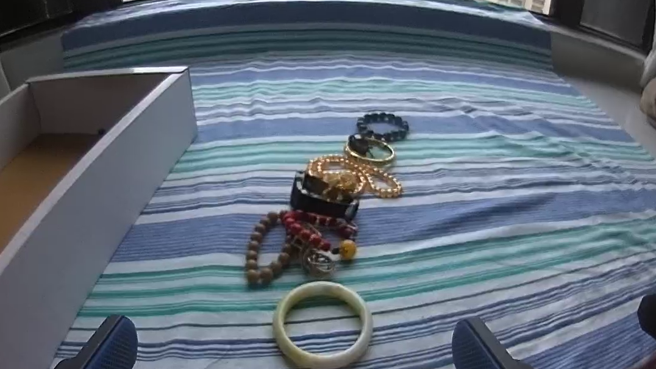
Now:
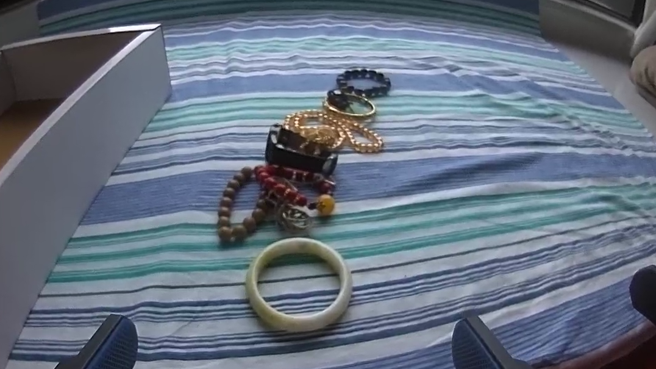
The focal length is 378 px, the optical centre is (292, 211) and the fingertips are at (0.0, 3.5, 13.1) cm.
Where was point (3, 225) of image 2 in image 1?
[39, 261]
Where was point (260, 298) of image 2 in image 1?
[286, 337]
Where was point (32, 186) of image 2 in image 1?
[66, 225]
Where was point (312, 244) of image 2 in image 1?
[335, 287]
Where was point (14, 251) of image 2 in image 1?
[48, 286]
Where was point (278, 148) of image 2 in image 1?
[302, 194]
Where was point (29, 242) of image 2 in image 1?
[60, 276]
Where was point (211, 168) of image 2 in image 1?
[238, 211]
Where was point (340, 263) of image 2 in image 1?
[361, 305]
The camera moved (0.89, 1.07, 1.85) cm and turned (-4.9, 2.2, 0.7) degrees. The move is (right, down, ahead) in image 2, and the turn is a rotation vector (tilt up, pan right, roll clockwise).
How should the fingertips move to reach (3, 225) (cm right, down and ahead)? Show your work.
In image 1: (39, 261)
Lens distortion: too large to triangulate
Depth ≈ 22.1 cm
Right of the camera ≈ -21.5 cm
Down from the camera ≈ 1.1 cm
From the fingertips = (right, down, depth) − fingertips = (-21.5, 1.1, 22.1) − (0.0, 3.5, 13.1) = (-21.5, -2.4, 9.0) cm
Between the fingers? no
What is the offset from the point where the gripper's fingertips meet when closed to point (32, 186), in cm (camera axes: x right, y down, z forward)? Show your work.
In image 1: (66, 225)
Lens distortion: too large to triangulate
Depth ≈ 24.9 cm
Right of the camera ≈ -20.8 cm
Down from the camera ≈ -1.9 cm
From the fingertips = (right, down, depth) − fingertips = (-20.8, -1.9, 24.9) − (0.0, 3.5, 13.1) = (-20.8, -5.4, 11.8) cm
Between the fingers? no
